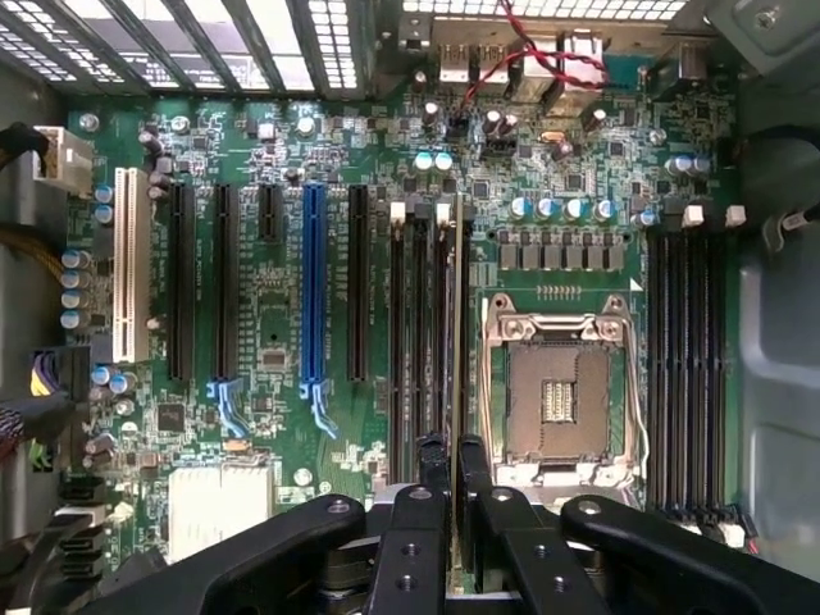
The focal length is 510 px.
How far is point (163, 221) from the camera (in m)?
0.234
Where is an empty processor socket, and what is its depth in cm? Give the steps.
Pixel: (559, 399)
Edges: (558, 344), (558, 459)
Apparent span = 459 − 344 = 115 px
Actual span ≈ 5.5 cm
Distance from the camera = focal length × actual span / apparent span = 510 × 5.5 / 115 = 24.4 cm
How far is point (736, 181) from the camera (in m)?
0.248
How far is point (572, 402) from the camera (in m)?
0.242
